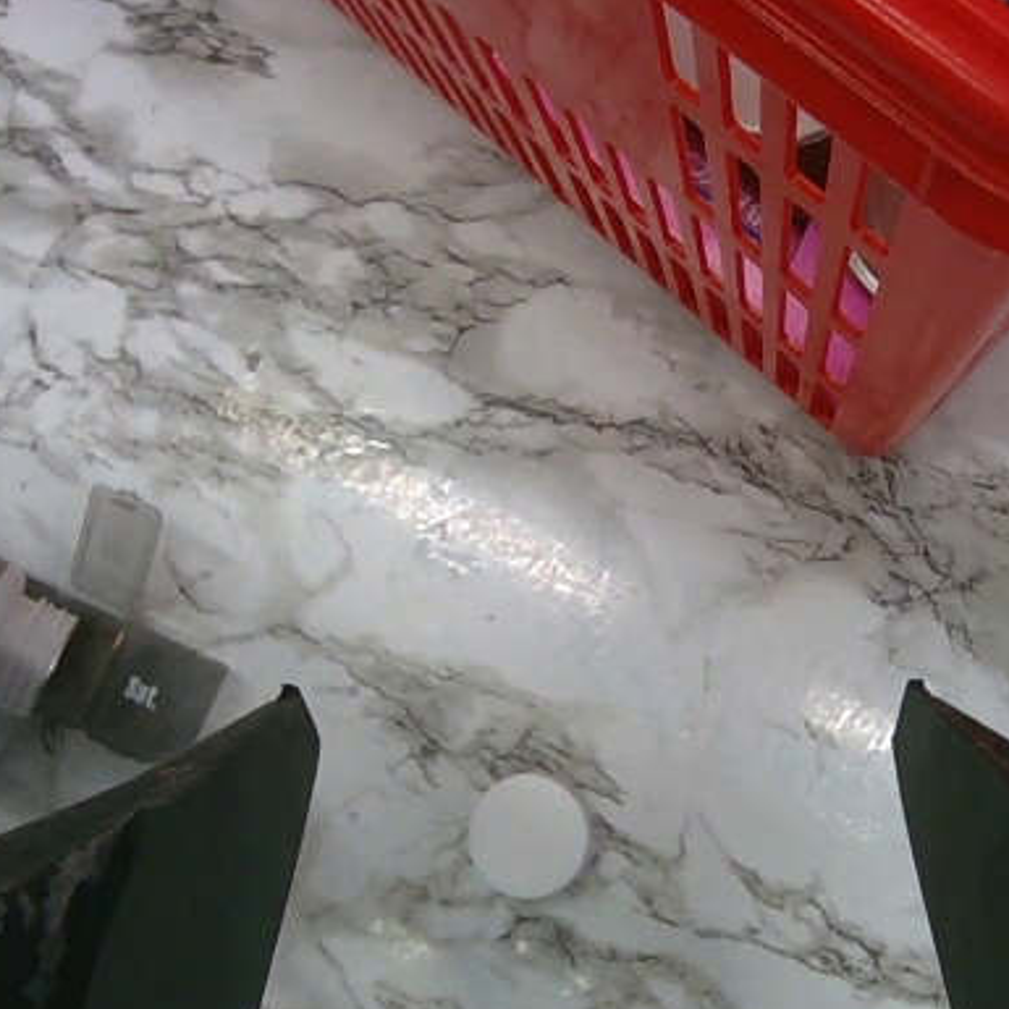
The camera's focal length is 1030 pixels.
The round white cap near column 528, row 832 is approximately 1.5 inches in width.
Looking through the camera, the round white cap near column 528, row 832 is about 12.8 inches away.
